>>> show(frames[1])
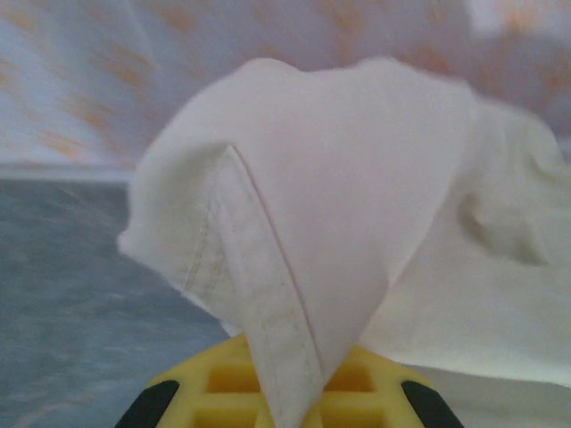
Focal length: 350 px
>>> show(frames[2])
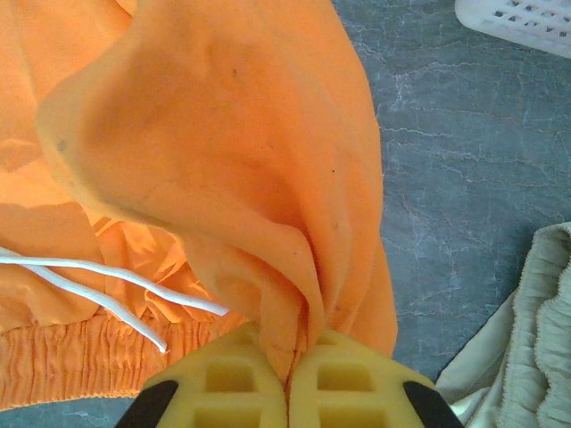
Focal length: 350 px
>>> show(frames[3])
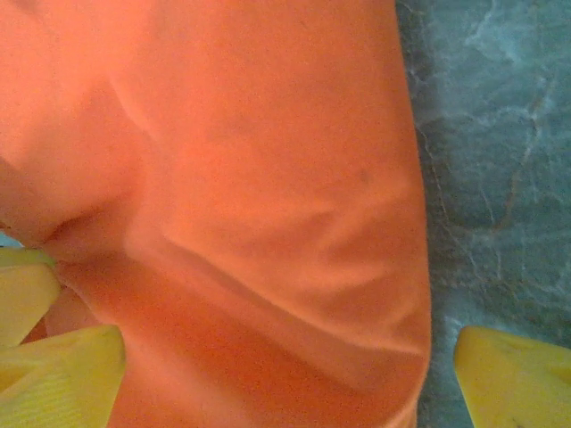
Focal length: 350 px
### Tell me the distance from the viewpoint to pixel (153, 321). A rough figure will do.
0.14 m

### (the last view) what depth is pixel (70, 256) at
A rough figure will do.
0.15 m

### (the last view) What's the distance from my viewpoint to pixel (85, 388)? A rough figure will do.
0.08 m

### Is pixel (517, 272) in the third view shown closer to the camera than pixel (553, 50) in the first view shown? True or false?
True

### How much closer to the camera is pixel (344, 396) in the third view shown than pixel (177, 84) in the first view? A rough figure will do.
0.24 m

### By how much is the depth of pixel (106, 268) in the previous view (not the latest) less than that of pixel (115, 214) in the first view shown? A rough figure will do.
0.25 m

